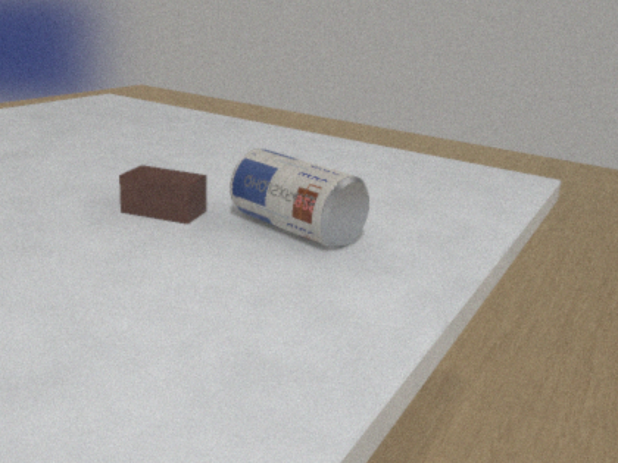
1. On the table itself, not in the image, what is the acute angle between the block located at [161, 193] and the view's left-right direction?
17°
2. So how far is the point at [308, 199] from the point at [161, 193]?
15 centimetres
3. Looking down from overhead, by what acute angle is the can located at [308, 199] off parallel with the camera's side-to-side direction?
42°
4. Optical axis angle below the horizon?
21°
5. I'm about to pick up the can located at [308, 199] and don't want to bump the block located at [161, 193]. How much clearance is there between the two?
3 centimetres
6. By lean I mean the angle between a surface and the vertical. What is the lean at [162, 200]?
0°
